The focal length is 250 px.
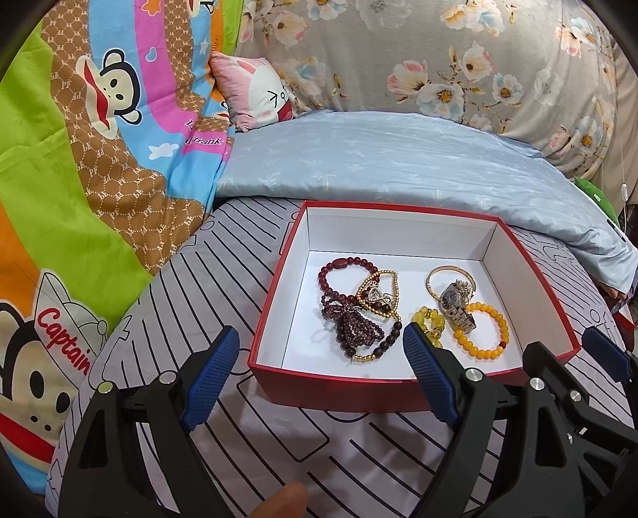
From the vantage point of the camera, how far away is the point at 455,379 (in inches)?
2.67

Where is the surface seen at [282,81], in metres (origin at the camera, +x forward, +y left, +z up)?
(0.885, 0.166, 0.795)

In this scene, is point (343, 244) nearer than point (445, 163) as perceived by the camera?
Yes

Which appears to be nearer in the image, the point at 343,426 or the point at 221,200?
the point at 343,426

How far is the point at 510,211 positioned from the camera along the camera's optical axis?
12.32 inches

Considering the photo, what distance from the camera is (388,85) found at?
83.2 centimetres

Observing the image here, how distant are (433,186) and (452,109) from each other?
840 millimetres

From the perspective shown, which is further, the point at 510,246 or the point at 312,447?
the point at 510,246

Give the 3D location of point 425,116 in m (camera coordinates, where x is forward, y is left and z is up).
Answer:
(0.894, -0.479, 0.642)

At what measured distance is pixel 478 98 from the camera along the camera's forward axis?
73.9 cm

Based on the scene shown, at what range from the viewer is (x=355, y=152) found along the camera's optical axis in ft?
1.606

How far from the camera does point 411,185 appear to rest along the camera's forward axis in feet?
1.167

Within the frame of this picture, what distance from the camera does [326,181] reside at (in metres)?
0.365

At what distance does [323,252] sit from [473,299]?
17.6 centimetres

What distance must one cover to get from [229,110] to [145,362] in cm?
83.8

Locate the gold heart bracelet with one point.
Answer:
[379, 295]

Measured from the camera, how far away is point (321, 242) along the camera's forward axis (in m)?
0.279

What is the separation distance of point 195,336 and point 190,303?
43 millimetres
